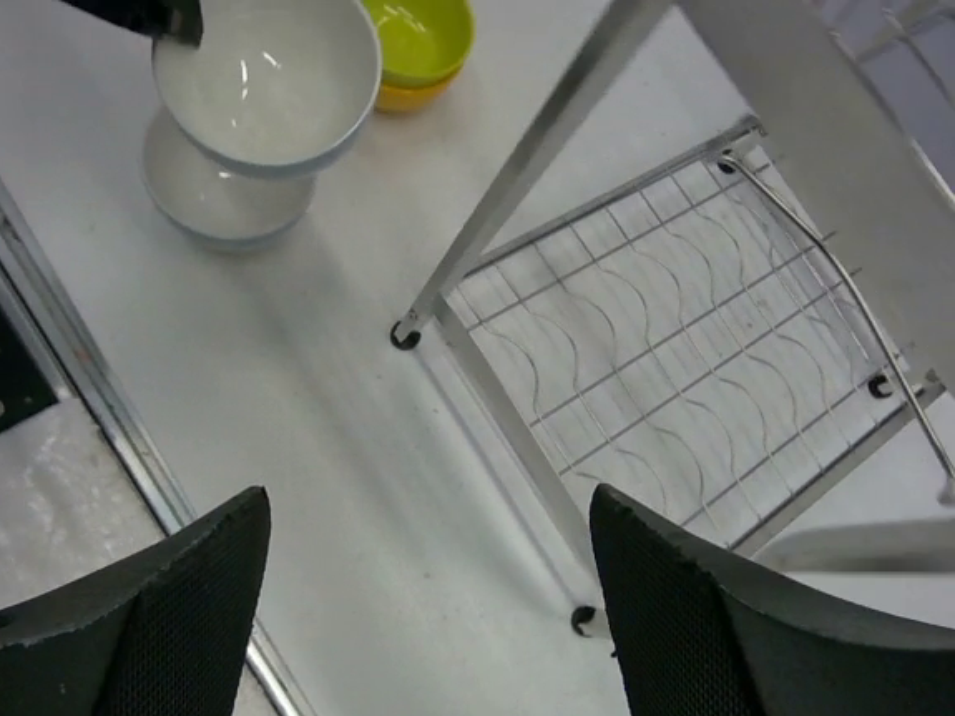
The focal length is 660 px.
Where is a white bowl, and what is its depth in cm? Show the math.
Location: (274, 98)
Edges: (158, 89), (376, 89)
Span in the image = 376 - 158 = 218 px
True span ~ 11.5 cm
Distance from the camera = focal length * true span / span in the image = 660 * 11.5 / 218 = 34.8 cm
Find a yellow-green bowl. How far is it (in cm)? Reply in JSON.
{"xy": [426, 34], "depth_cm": 52.9}
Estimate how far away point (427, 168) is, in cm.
54.8
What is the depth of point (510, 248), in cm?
49.2
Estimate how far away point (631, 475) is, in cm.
48.2
